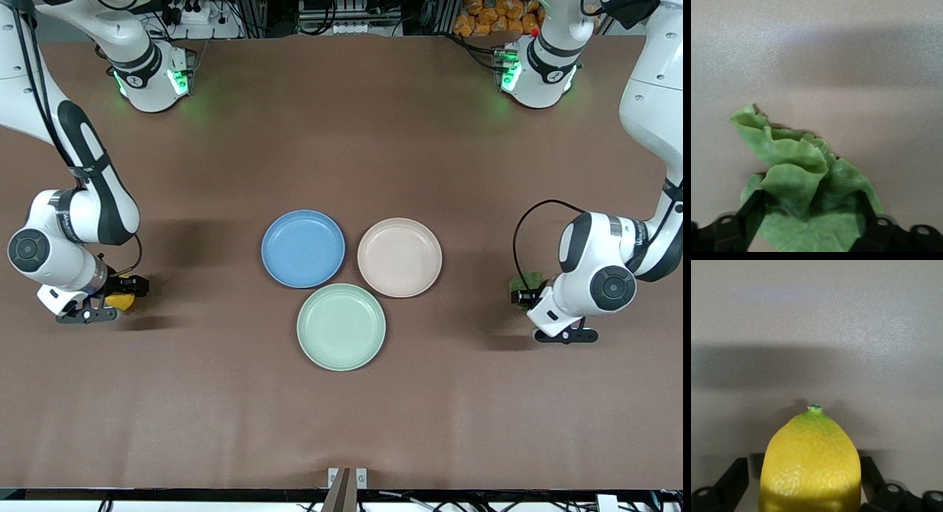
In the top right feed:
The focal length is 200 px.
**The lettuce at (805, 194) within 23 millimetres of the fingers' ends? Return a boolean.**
false

